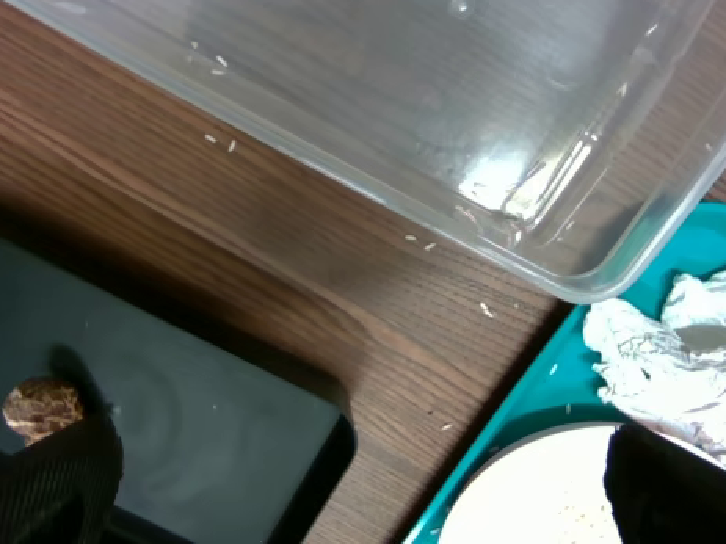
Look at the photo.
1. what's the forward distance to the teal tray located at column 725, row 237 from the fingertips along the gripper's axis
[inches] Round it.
7 in
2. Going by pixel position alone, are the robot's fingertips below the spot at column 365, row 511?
no
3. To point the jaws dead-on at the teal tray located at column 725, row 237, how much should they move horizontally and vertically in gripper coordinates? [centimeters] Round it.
right: 19 cm / down: 3 cm
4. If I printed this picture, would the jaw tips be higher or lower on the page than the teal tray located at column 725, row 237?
lower
